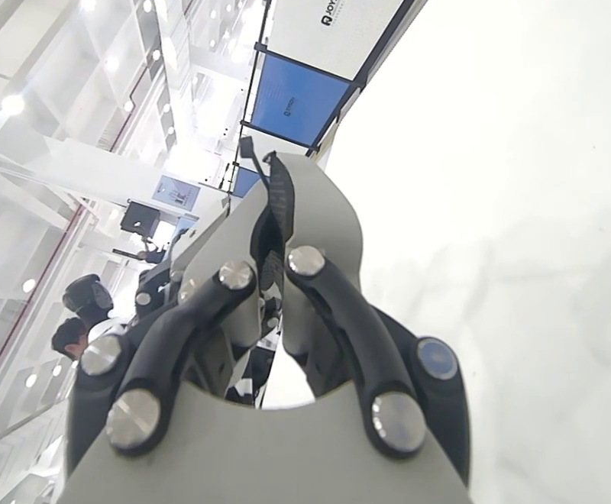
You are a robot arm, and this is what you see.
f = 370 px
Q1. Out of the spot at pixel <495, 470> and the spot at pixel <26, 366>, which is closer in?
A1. Looks like the spot at pixel <495, 470>.

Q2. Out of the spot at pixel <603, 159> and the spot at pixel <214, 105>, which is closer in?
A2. Looks like the spot at pixel <603, 159>.

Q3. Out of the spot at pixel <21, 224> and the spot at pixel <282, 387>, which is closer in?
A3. Looks like the spot at pixel <282, 387>.

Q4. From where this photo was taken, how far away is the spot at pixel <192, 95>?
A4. It's about 6.04 m away.

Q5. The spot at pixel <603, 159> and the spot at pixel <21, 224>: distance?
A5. Best guess: 7.04 m.

